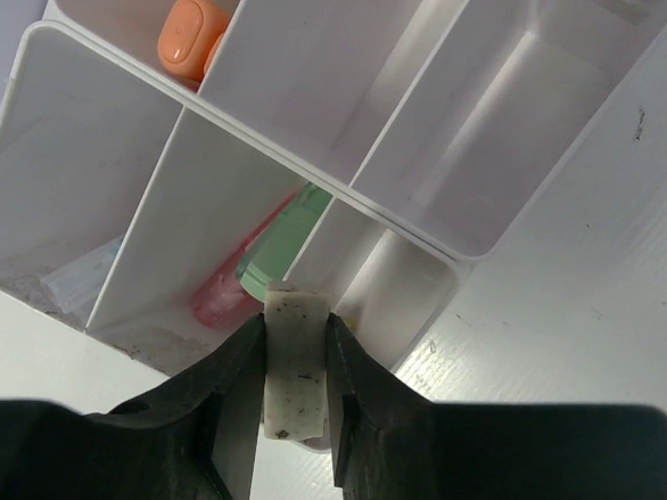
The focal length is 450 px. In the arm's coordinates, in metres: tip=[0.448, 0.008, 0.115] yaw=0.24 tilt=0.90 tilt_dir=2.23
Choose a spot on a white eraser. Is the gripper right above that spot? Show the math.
White eraser: at (296, 310)
Where the gripper would land: (295, 327)
Gap right in the picture ≈ 0.008 m
Gap up in the picture ≈ 0.008 m
Picture right, in the arm's axes = (cos(yaw), sin(yaw)) = (cos(0.24), sin(0.24)) = (0.971, 0.238)
Picture up, in the arm's axes = (-sin(yaw), cos(yaw)) = (-0.238, 0.971)
Move = gap right × picture right + gap up × picture up = 0.008 × (0.971, 0.238) + 0.008 × (-0.238, 0.971) = (0.006, 0.010) m
Target = tip + move = (0.448, 0.008) + (0.006, 0.010) = (0.454, 0.018) m
Distance to move = √(0.006² + 0.010²) = 0.012 m
Lined up (within 0.02 m)? 0.012 < 0.02, so yes
